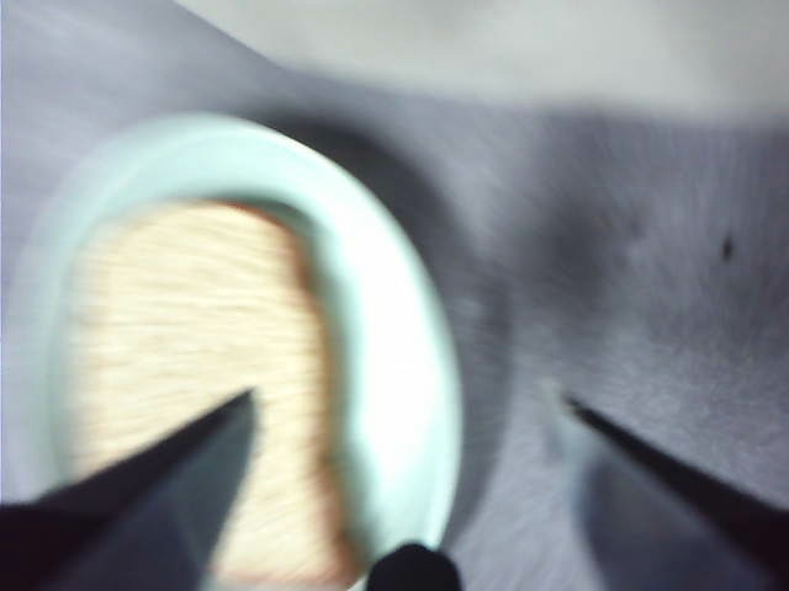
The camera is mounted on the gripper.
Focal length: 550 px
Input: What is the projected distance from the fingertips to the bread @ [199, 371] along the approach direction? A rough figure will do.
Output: About 6 centimeters, forward only.
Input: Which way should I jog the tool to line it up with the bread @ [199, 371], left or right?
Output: Left, that's it.
